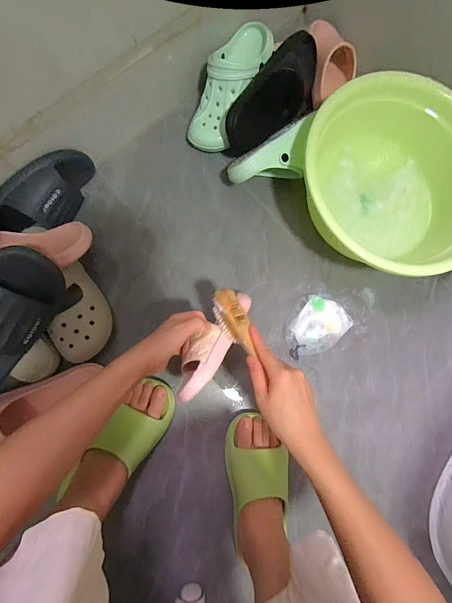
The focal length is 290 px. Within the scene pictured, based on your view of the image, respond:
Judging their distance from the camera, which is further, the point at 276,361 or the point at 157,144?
the point at 157,144

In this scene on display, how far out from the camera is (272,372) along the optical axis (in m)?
0.376

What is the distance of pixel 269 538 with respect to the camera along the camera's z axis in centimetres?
44.2

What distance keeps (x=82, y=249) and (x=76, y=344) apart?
158 millimetres

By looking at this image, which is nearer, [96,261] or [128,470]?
[128,470]

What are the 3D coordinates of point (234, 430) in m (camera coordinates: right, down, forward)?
(0.015, 0.232, 0.531)

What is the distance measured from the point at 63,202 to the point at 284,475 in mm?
610

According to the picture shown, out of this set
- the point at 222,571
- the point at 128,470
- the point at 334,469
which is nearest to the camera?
the point at 334,469

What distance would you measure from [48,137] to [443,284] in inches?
31.97

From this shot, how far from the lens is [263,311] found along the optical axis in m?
0.588

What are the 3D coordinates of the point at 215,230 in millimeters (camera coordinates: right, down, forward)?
(-21, -143, 596)

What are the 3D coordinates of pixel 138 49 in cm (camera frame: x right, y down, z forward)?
(-13.3, -38.3, 44.8)

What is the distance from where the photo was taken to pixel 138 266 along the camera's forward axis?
0.570 metres

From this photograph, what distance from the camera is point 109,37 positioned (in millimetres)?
412

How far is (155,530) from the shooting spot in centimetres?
52.0

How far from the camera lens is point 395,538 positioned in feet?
1.008

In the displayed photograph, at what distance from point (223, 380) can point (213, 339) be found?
0.155m

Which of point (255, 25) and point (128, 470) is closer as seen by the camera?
point (128, 470)

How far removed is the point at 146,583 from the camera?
0.503m

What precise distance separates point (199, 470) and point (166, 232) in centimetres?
45.6

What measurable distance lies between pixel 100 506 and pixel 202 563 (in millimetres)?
254

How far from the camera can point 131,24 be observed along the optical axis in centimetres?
42.1

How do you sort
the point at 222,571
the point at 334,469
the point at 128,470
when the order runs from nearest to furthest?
the point at 334,469 → the point at 128,470 → the point at 222,571
